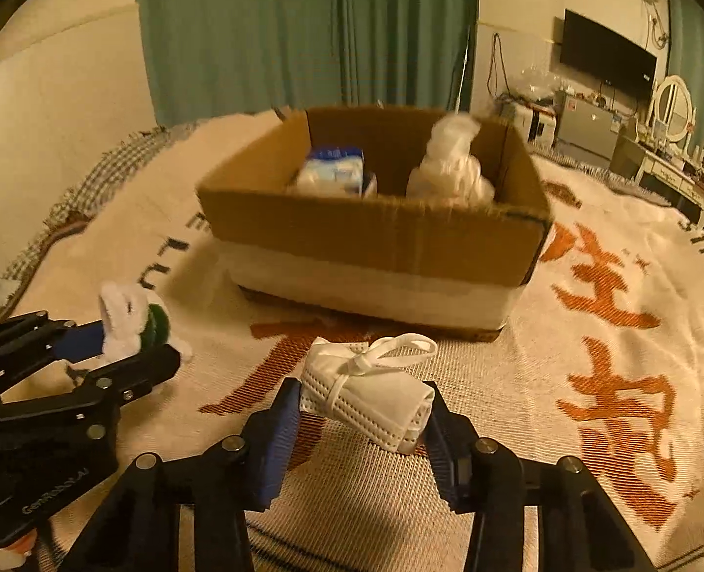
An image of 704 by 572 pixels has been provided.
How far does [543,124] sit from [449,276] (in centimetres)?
169.6

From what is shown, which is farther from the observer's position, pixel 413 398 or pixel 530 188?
pixel 530 188

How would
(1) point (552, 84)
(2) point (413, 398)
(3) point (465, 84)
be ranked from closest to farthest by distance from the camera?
(2) point (413, 398), (1) point (552, 84), (3) point (465, 84)

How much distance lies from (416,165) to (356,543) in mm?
318

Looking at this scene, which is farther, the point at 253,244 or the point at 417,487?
the point at 253,244

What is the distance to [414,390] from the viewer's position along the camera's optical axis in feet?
0.270

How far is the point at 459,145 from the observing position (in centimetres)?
20.6

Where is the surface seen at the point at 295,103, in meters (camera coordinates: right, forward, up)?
(-0.313, 1.451, 1.018)

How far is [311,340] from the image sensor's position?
0.206 meters

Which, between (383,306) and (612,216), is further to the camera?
(612,216)

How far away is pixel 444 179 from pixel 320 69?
188.6cm

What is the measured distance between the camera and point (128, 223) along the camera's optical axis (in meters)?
0.300

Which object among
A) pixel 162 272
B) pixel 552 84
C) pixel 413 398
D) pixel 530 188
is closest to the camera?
pixel 413 398

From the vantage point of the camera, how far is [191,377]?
19.9cm

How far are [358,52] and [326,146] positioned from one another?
2.002 meters

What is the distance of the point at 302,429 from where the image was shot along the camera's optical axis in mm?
155

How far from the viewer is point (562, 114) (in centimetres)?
116.1

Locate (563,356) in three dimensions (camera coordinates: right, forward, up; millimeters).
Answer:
(162, 187, -51)

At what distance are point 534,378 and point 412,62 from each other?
2.189 metres

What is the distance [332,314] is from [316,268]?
2.06 inches

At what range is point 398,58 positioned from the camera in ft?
5.381

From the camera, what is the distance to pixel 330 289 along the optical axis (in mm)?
192

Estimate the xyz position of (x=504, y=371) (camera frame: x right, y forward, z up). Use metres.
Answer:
(0.102, 0.178, -0.056)
